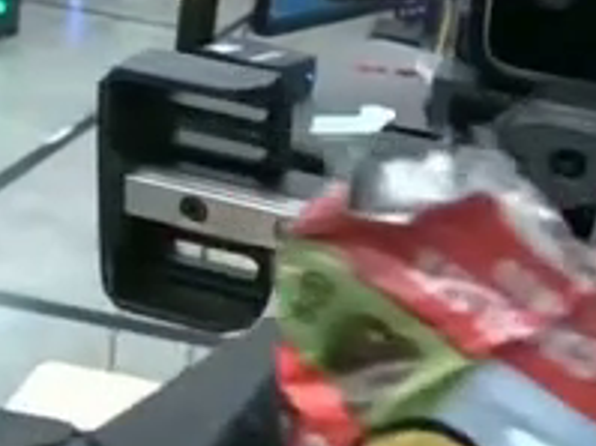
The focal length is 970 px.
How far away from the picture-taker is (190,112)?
0.193 meters

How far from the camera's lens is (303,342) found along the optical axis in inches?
3.44

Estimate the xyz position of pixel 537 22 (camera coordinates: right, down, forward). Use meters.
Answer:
(0.046, -0.039, 0.182)

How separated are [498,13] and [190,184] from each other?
6.9 cm

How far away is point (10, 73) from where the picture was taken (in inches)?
180.51

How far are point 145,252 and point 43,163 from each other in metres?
3.565

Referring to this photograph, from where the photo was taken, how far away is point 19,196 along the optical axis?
11.060ft

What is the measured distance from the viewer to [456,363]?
0.259 feet

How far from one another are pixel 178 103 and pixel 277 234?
0.032 m

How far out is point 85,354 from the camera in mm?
2523

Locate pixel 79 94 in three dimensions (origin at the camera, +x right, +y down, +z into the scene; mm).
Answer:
(-954, -578, 4455)

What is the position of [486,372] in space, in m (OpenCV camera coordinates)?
(0.016, 0.012, 0.079)

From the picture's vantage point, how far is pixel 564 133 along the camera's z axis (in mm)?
171

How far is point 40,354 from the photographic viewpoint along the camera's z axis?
2.490m

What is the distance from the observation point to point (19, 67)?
15.457ft

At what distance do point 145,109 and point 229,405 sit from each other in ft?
0.381
